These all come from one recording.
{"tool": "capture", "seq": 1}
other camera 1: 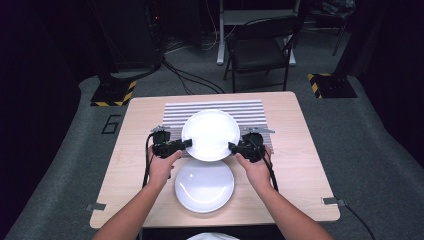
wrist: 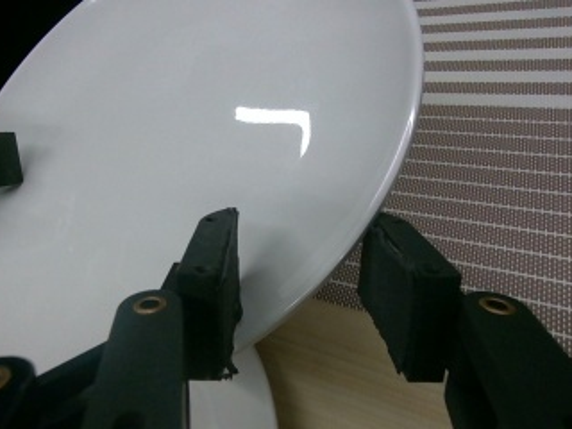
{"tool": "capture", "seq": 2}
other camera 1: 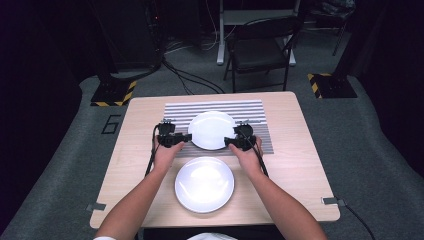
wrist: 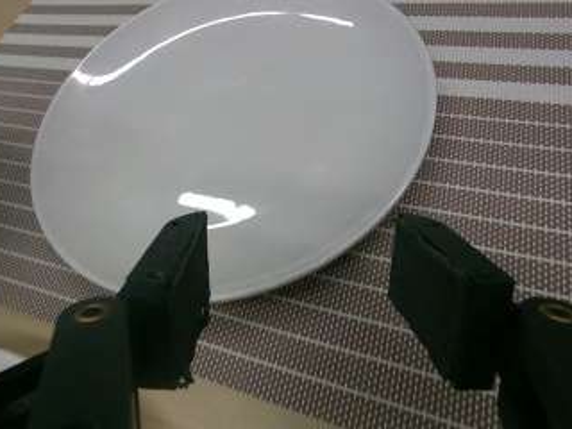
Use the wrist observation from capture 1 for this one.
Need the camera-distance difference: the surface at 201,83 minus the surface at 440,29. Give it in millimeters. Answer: -136
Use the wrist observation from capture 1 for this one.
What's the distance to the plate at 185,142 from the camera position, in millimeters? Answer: 162
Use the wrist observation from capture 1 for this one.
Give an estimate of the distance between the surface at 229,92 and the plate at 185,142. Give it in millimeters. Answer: 28
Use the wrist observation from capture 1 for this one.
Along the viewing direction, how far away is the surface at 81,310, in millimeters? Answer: 131
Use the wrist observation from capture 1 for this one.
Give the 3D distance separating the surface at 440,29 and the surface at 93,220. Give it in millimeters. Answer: 286
